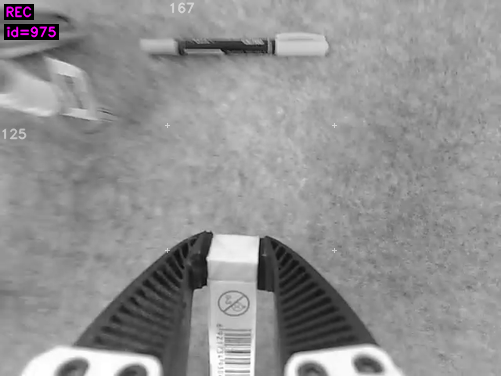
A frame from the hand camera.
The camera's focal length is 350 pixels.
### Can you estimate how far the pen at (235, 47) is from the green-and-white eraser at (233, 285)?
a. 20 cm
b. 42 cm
a

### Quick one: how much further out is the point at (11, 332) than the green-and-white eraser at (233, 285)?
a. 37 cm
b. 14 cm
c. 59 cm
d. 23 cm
b

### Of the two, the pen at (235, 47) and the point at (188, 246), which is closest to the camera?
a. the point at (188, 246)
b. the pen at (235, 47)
a

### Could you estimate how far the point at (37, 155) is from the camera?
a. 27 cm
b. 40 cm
a

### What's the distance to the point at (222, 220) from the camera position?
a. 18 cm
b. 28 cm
b

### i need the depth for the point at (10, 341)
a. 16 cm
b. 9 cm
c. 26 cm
c

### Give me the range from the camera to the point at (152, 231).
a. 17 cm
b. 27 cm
b

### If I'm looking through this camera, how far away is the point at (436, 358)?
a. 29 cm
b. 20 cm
a

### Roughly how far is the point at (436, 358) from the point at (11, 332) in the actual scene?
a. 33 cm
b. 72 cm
a

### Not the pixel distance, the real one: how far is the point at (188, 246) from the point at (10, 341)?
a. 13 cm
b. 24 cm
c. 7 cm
b

